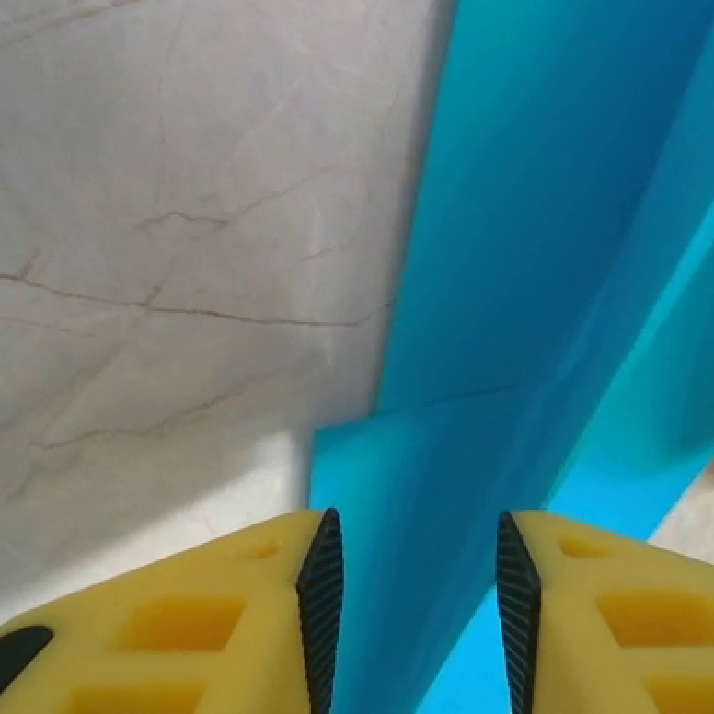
1. Please estimate how far the teal paper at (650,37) lies ahead of the gripper tips along its pointing axis.
5.8 centimetres
2. Looking at the image, is the teal paper situated on the gripper's left or right?
right
3. Check the wrist cam and decide if the hand goes up or down to aim at the teal paper.
up
